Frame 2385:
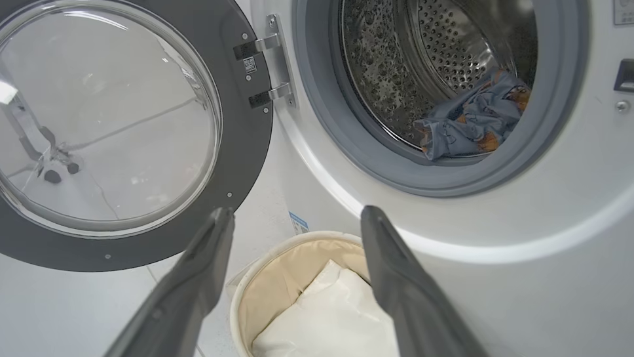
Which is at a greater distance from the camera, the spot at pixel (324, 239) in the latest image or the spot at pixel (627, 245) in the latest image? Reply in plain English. The spot at pixel (324, 239) in the latest image, I'd say.
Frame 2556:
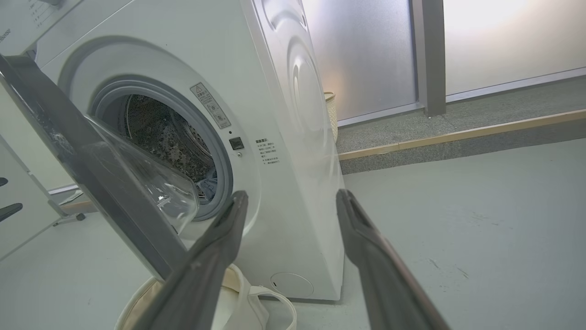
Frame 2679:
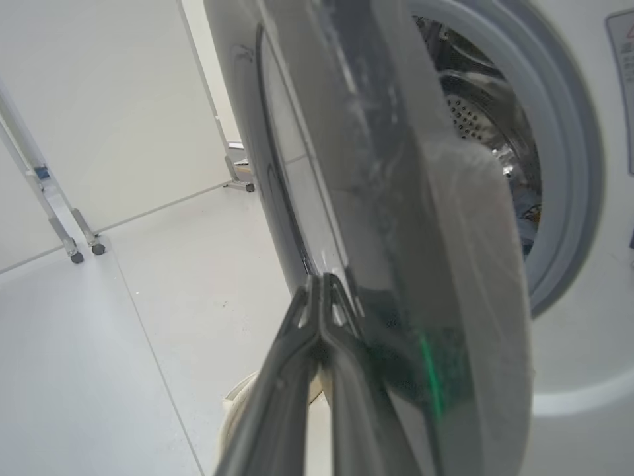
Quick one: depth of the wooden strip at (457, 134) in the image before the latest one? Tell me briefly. Maybe 94.2 centimetres.
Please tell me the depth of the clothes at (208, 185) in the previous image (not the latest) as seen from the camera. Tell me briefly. About 59.2 centimetres from the camera.
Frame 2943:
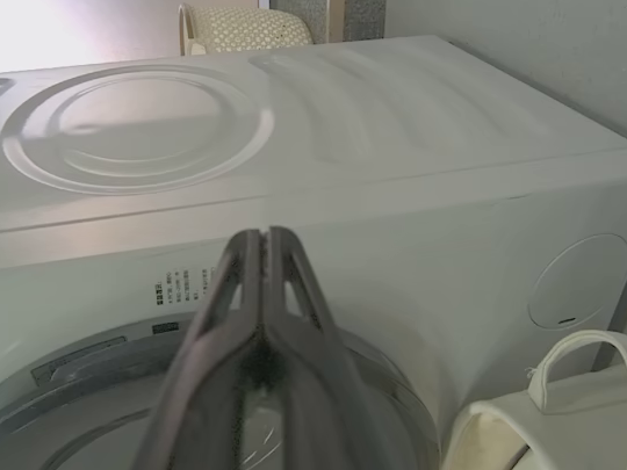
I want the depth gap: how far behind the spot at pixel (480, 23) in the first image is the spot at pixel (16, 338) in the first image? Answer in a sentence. It's 15.0 centimetres deeper.
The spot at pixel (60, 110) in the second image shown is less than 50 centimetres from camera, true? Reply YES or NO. YES
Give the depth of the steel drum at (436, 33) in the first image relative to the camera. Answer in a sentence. I'd estimate 64.6 centimetres.
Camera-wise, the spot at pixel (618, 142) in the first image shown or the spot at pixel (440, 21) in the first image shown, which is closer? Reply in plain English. The spot at pixel (618, 142) in the first image shown, it seems.
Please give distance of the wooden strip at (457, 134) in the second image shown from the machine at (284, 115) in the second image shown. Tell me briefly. roughly 91.0 centimetres
